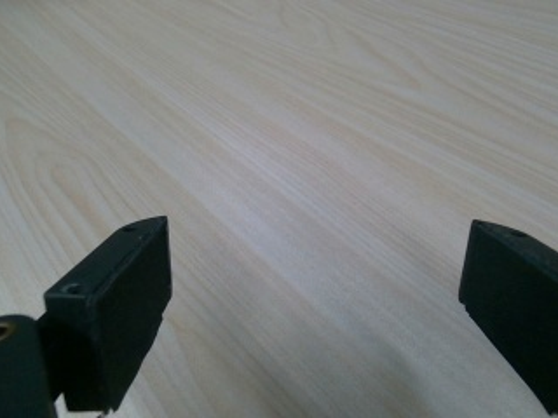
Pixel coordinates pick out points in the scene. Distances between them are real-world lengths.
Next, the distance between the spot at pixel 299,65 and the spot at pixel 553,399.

7.7 in

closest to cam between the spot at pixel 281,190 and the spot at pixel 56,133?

the spot at pixel 281,190

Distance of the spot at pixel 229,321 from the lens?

5.3 in

